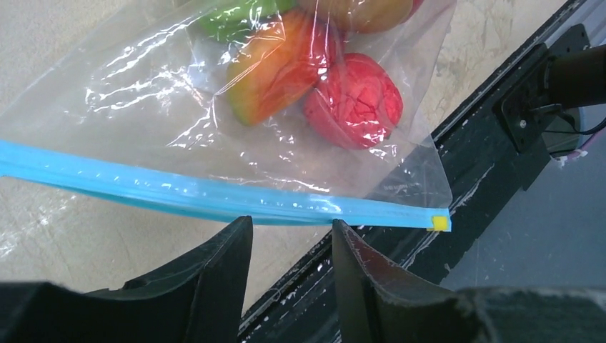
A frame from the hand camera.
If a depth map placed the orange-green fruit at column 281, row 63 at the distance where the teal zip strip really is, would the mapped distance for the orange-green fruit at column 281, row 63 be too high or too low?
too low
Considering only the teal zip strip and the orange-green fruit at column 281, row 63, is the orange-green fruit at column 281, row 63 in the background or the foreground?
the background
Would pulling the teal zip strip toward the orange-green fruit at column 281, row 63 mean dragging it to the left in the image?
no
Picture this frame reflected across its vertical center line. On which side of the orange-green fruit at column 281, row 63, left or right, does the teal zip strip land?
right
